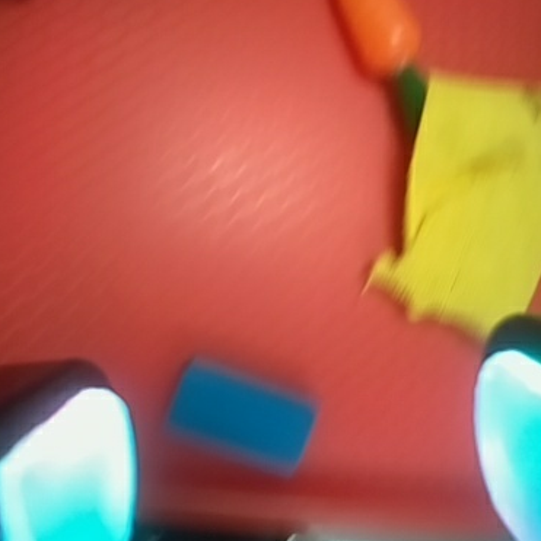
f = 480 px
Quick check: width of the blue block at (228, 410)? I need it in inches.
approximately 1.5 inches

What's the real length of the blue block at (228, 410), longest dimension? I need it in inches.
approximately 2.4 inches

